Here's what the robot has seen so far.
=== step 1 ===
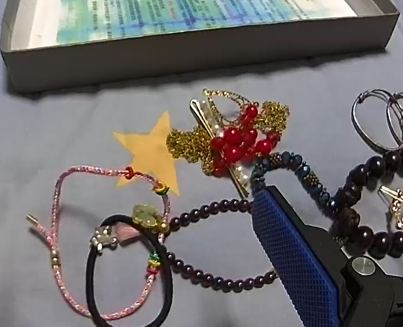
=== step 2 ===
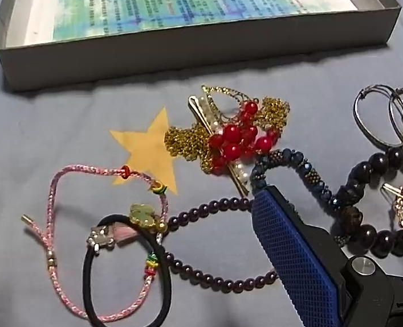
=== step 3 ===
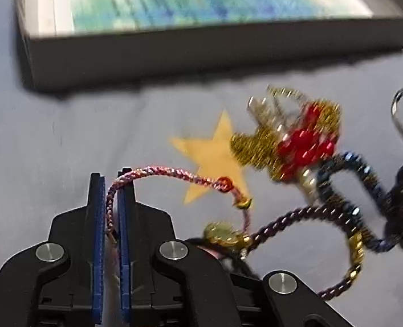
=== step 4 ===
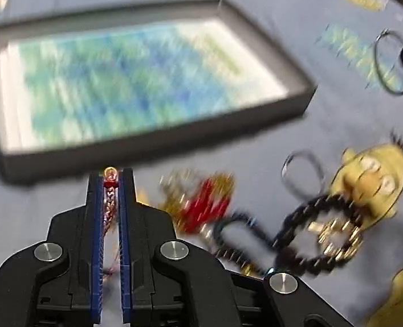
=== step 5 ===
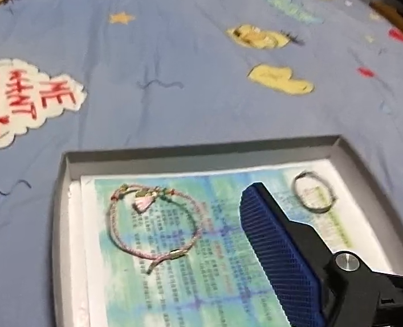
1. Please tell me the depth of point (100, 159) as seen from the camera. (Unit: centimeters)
about 28.9 cm
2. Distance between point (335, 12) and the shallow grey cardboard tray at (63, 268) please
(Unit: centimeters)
about 89.1 cm
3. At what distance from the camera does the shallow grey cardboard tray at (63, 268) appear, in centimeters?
about 22.3 cm
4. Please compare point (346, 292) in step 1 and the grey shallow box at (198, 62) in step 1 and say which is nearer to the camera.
point (346, 292) in step 1
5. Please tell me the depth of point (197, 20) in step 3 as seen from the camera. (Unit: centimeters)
about 22.4 cm
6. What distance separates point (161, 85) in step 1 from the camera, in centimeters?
about 21.7 cm
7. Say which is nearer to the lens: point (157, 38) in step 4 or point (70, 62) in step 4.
point (70, 62) in step 4
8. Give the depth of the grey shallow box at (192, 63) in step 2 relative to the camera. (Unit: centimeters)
about 21.6 cm
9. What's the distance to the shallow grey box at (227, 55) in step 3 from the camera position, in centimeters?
about 18.7 cm
